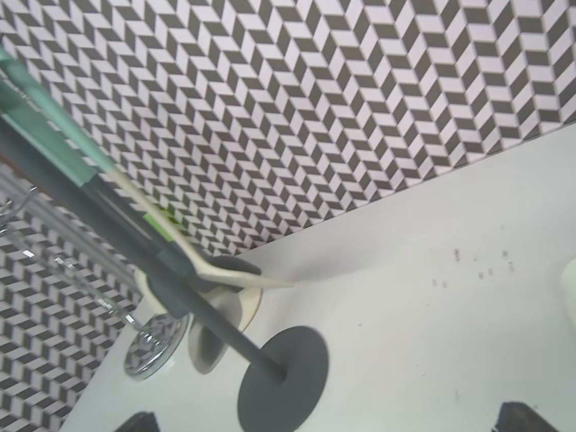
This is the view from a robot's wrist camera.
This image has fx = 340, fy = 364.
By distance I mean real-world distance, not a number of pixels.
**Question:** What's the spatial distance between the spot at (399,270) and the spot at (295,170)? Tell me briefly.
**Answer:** 0.247 metres or so.

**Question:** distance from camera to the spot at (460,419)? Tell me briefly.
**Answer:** Looks like 0.279 metres.

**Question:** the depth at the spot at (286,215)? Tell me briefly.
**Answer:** About 0.655 metres.

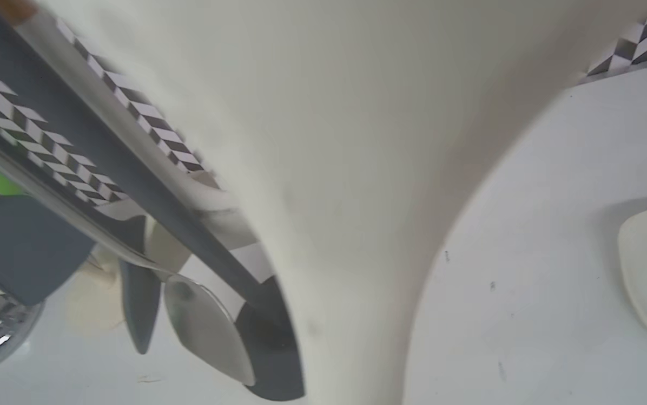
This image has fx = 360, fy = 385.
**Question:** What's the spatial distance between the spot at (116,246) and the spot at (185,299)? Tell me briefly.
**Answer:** 0.057 metres or so.

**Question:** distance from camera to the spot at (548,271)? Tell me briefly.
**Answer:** Looks like 0.327 metres.

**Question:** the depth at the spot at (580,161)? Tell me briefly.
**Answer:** About 0.390 metres.

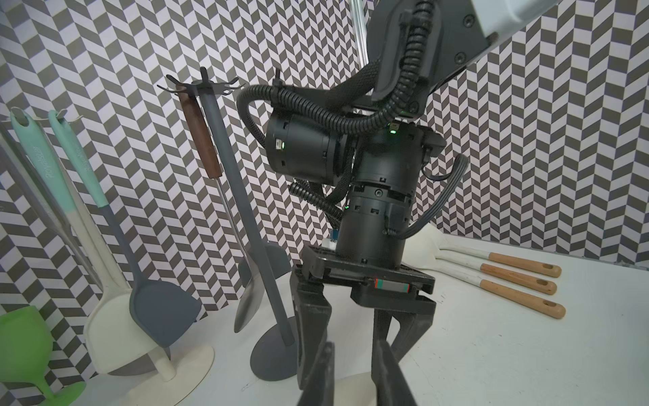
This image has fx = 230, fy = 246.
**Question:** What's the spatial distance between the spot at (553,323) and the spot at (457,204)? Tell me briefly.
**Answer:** 0.414 metres or so.

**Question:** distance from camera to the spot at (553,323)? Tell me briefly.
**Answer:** Looks like 0.332 metres.

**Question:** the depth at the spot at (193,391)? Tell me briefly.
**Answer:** About 0.362 metres.

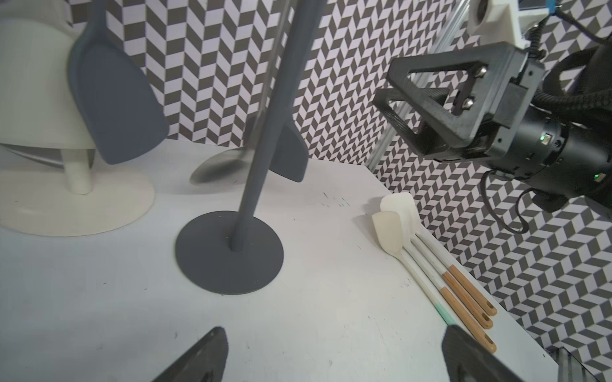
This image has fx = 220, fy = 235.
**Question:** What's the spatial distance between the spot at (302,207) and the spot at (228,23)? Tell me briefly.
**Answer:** 0.343 metres or so.

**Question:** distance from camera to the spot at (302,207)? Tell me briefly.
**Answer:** Looks like 0.473 metres.

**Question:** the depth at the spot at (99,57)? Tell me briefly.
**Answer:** About 0.210 metres.

